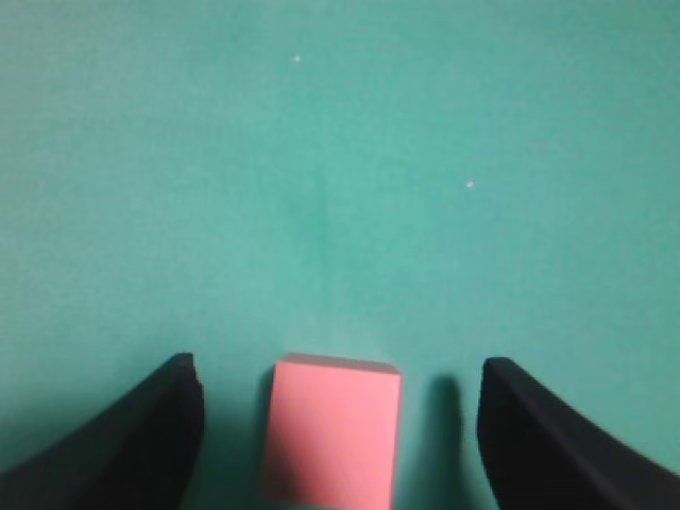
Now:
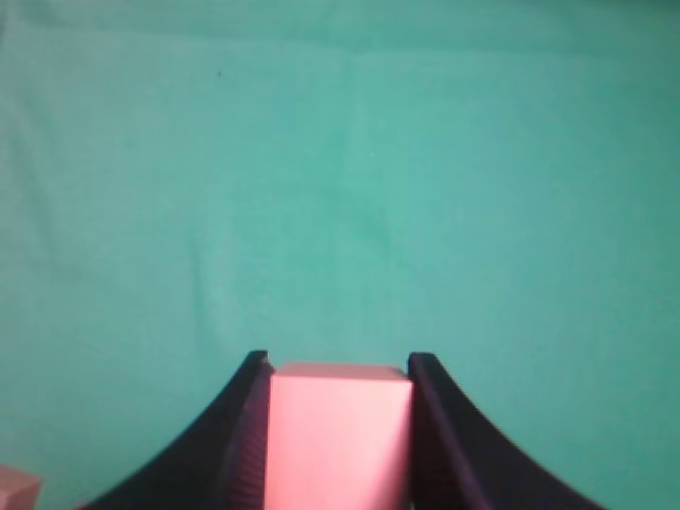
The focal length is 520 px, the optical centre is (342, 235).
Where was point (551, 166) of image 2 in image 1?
[633, 83]
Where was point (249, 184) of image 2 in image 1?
[36, 121]
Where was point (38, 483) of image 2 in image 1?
out of view
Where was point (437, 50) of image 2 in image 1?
out of view
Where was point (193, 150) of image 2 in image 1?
out of view
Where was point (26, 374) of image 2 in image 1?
out of view
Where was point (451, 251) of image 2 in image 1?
[442, 251]
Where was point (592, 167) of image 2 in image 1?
out of view
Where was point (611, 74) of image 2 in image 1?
out of view
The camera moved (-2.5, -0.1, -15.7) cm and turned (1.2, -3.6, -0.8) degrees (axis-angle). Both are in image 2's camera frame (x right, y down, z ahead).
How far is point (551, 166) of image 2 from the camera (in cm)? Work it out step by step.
Same point in image 1: (633, 83)
Lens distortion: small
With the camera's turn undone = (633, 83) rotated by (-1.2, 3.6, 0.8) degrees = (678, 94)
Shift in x = 678 - 551 = 127 px
Pixels from centre = 678 - 342 = 336 px
Depth = (focal length · move right - pixels from centre · move ahead) / shift = (520 · (-2.5) - 336 · (-15.7)) / 127 = (-1300 - (-5275.2)) / 127 = 3975.2 / 127 = 31.3 cm
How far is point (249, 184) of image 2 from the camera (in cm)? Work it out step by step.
Same point in image 1: (36, 121)
Lens distortion: small
With the camera's turn undone = (36, 121) rotated by (-1.2, 3.6, 0.8) degrees = (81, 132)
Shift in x = 81 - 249 = -168 px
Pixels from centre = 81 - 342 = -261 px
Depth = (focal length · move right - pixels from centre · move ahead) / shift = (520 · (-2.5) - (-261) · (-15.7)) / (-168) = (-1300 - 4097.7) / (-168) = -5397.7 / (-168) = 32.1 cm
